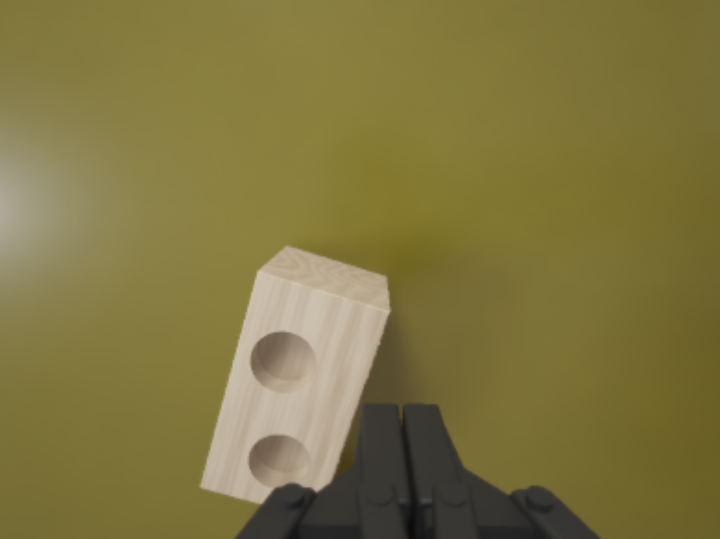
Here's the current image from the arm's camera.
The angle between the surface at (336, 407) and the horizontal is 0°.
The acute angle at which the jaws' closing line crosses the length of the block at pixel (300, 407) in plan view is 74°.
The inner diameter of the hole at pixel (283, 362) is 2.3 centimetres.
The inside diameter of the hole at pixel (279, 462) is 2.3 centimetres.
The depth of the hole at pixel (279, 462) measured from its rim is 0.9 centimetres.
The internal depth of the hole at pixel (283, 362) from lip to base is 0.9 centimetres.
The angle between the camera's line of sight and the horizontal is 76°.
